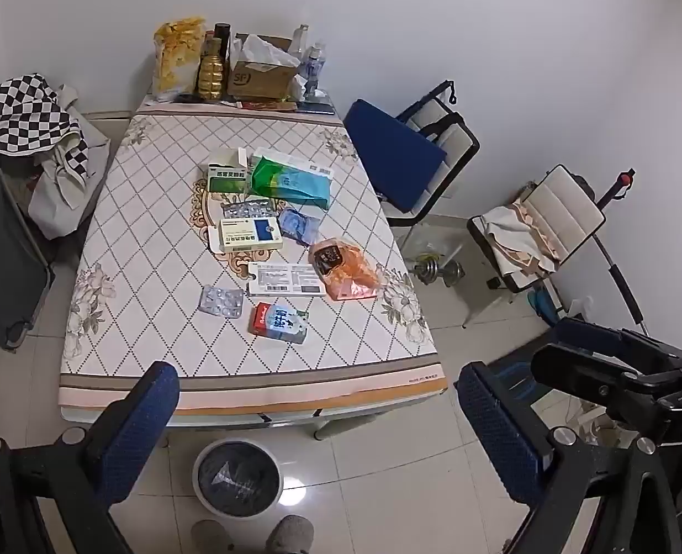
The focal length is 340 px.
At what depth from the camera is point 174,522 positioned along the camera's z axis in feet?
2.450

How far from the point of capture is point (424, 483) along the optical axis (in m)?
1.064

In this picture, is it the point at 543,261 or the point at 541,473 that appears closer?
the point at 541,473

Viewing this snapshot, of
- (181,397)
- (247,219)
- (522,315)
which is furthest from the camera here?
(522,315)

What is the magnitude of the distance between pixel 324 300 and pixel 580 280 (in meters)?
1.966

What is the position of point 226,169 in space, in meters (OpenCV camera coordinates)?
(-0.206, -0.195, 0.568)

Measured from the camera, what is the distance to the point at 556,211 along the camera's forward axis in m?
1.373

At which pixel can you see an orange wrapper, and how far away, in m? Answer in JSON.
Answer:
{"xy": [345, 269], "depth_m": 0.538}

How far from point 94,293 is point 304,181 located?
41.5 cm

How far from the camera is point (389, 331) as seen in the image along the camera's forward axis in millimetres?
503

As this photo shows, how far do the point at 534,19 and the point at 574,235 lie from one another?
0.982 metres

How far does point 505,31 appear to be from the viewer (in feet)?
3.215

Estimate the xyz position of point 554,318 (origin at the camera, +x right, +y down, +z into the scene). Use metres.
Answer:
(1.280, 0.258, 1.730)

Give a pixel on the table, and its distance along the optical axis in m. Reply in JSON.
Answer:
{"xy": [148, 233], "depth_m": 0.466}

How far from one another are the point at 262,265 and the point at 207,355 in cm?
16.2

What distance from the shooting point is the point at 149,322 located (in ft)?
1.297

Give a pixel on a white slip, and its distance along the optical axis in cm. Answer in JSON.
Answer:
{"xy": [286, 279], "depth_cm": 49.7}

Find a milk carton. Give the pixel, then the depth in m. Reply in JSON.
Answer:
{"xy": [279, 322], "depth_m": 0.434}

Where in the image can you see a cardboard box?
(261, 74)

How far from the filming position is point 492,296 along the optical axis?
5.617ft

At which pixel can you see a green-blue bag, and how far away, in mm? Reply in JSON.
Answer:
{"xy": [290, 179], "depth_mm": 606}

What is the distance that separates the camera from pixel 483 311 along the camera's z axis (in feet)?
5.401

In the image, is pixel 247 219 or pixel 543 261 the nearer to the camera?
pixel 247 219
